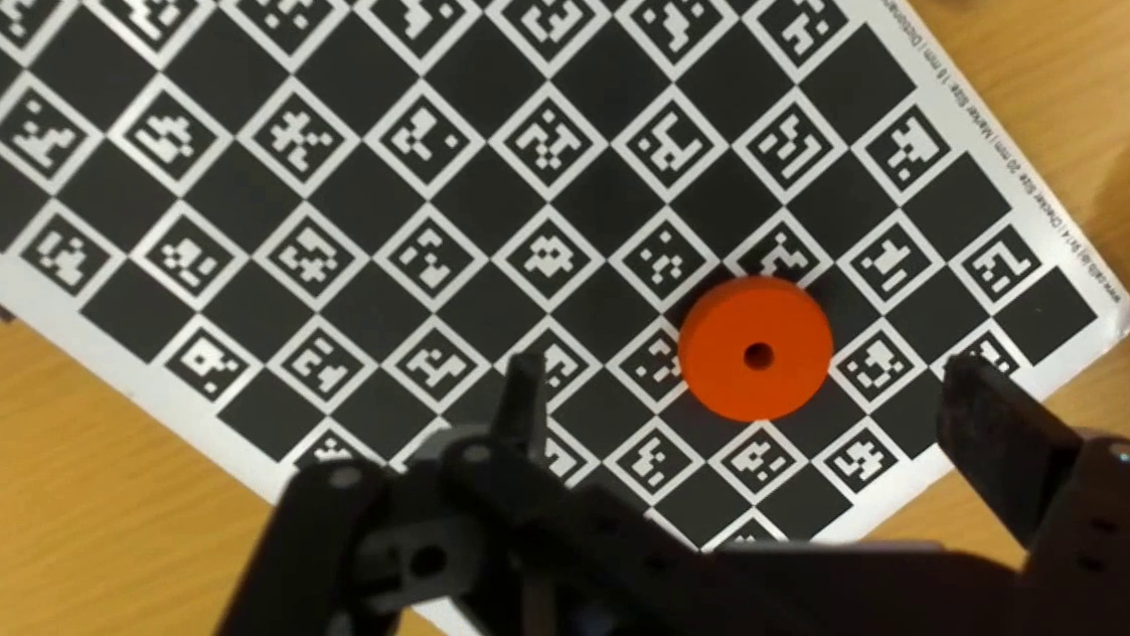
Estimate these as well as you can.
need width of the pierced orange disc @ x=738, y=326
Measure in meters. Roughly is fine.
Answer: I'd put it at 0.04 meters.
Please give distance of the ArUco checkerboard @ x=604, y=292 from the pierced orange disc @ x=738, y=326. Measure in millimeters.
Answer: Straight line: 34 millimeters.
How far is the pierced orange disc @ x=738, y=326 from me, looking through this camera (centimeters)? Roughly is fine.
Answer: It's about 18 centimeters away.
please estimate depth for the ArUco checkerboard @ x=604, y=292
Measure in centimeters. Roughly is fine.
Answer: Looks like 18 centimeters.
